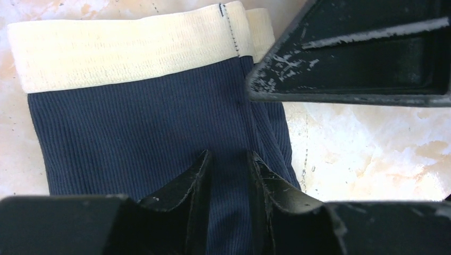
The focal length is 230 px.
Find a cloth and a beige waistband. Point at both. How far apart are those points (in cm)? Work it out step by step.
Cloth: pixel (138, 102), depth: about 13.4 cm
Beige waistband: pixel (74, 54), depth: about 12.4 cm
Gap across the image: about 4.1 cm
Depth gap = 13.4 - 12.4 = 1.0 cm
Total distance = sqrt(gap across the image^2 + depth gap^2) = sqrt(4.1^2 + 1.0^2) = 4.2 cm
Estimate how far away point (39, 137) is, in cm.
12.7
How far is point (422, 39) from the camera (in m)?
0.08
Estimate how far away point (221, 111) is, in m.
0.14
